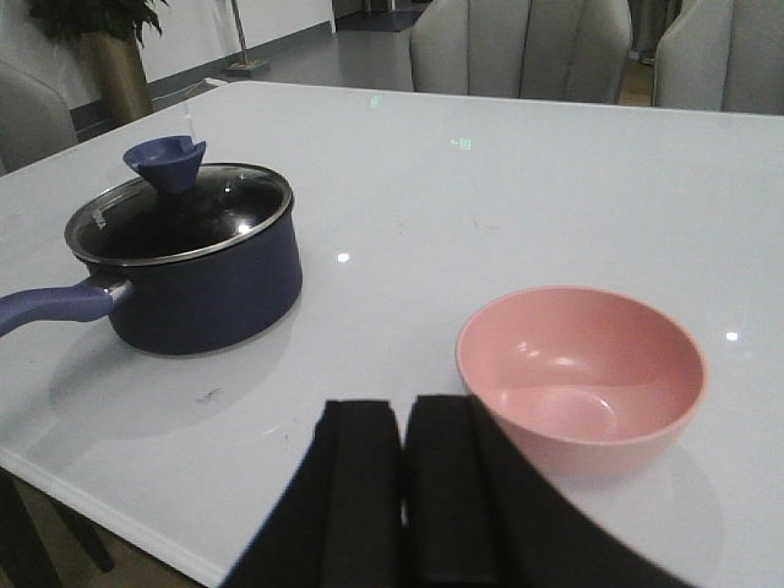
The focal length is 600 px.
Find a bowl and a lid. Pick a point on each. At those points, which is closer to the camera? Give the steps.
Bowl: at (589, 379), depth ≈ 38.8 cm
Lid: at (137, 223), depth ≈ 43.9 cm
Comparison: 38.8 < 43.9
Answer: bowl
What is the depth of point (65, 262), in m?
0.60
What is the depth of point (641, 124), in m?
0.83
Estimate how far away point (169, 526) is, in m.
0.34
